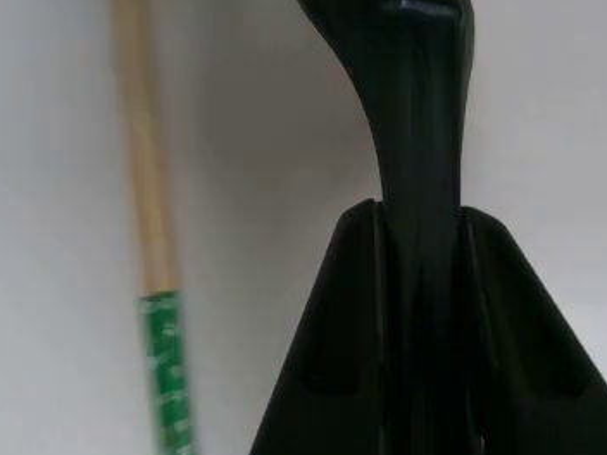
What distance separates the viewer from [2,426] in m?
0.252

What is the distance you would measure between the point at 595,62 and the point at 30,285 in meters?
0.264

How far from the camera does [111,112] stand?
24.6cm

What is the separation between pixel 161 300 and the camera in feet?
0.801

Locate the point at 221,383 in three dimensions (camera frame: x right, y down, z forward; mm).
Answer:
(-35, 68, 249)

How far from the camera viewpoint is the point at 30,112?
245 millimetres

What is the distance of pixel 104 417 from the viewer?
25.0cm

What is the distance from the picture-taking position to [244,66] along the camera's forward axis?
0.247 m

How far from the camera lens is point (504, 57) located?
0.245m

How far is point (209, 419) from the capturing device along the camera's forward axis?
250 mm

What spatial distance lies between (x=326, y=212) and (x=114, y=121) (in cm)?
9.6

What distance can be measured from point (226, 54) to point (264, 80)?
0.062ft

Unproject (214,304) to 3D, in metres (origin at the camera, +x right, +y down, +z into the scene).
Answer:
(-0.038, 0.033, 0.249)

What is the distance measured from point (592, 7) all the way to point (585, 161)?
0.070 metres
